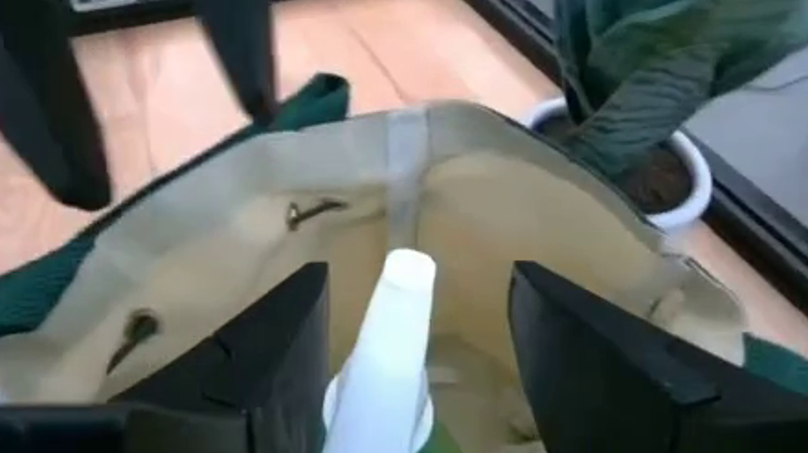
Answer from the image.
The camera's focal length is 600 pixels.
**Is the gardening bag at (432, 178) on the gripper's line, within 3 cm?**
Yep

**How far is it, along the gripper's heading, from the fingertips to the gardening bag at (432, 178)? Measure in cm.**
8.4

